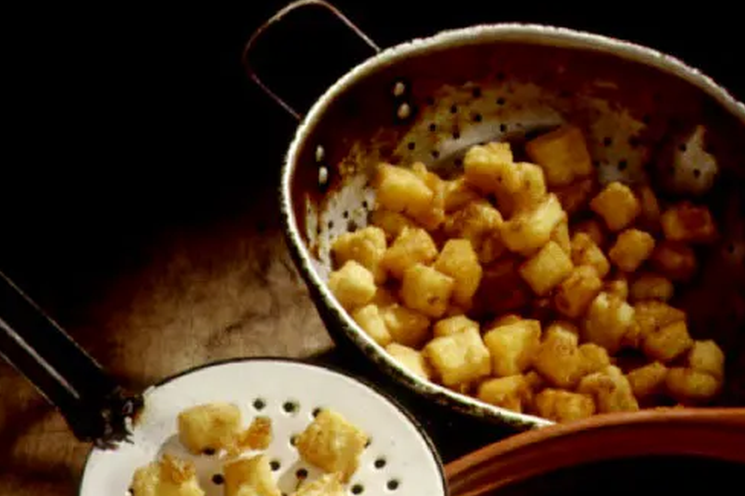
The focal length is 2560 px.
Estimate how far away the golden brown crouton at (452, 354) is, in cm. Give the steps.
Edge pixels: (440, 322), (471, 386)
Physical size ≈ 2.5 cm
Size in pixels = √((471 − 440)² + (386 − 322)²) = 71 px
Depth = focal length × physical size / size in pixels = 2560 × 2.5 / 71 = 90.1 cm
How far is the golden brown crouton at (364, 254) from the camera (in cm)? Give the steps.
Edge pixels: (330, 251), (386, 251)
Physical size ≈ 2.0 cm
Size in pixels = 386 − 330 = 56 px
Depth = focal length × physical size / size in pixels = 2560 × 2.0 / 56 = 91.4 cm
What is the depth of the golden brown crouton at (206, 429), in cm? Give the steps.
Edge pixels: (177, 428), (243, 428)
Physical size ≈ 2.1 cm
Size in pixels = 243 − 177 = 66 px
Depth = focal length × physical size / size in pixels = 2560 × 2.1 / 66 = 81.5 cm
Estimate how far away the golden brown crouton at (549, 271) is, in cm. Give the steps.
Edge pixels: (529, 287), (569, 252)
Physical size ≈ 1.9 cm
Size in pixels = √((569 − 529)² + (287 − 252)²) = 53 px
Depth = focal length × physical size / size in pixels = 2560 × 1.9 / 53 = 91.8 cm
